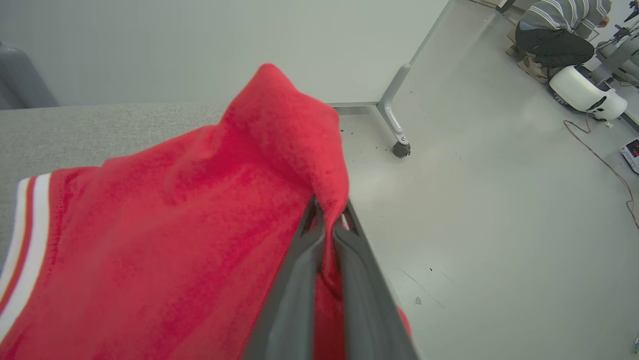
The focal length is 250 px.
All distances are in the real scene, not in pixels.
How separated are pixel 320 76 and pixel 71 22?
0.482m

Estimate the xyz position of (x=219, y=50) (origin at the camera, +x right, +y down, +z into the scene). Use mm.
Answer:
(-196, -257, 482)

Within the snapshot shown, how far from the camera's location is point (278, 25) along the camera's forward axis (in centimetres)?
48.1

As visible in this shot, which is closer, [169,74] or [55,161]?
[55,161]

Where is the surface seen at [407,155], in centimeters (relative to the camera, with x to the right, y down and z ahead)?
(30.9, -8.2, 85.2)

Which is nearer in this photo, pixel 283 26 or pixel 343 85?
pixel 283 26

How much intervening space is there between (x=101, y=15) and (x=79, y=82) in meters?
0.145

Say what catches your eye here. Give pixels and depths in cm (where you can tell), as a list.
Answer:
- garment (199, 225)
- caster (399, 147): 83.6 cm
- pale floor (499, 200)

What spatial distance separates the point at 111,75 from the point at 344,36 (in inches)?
18.98

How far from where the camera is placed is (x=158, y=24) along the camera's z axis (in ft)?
1.327

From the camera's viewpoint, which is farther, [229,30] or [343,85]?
[343,85]

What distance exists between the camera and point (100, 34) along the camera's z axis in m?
0.386

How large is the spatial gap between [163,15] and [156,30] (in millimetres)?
31

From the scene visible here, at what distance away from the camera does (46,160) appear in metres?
0.185

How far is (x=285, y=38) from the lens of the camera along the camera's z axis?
1.672ft

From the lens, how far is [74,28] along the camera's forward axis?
365 millimetres

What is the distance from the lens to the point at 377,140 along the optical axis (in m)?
0.894

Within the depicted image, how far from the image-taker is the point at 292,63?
570 millimetres
